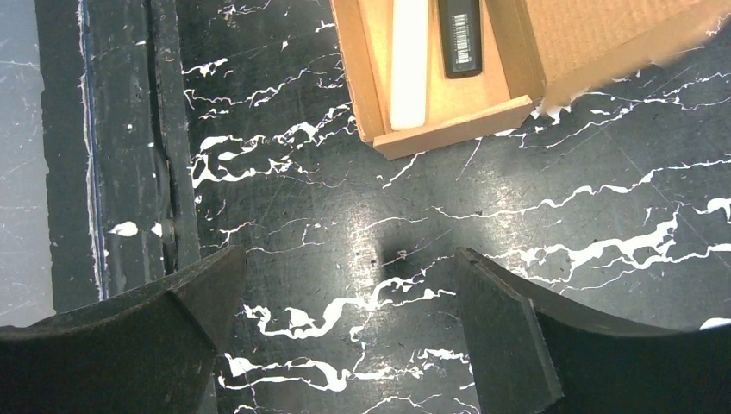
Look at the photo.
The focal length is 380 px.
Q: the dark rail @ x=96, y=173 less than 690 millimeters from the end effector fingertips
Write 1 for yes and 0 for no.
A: 1
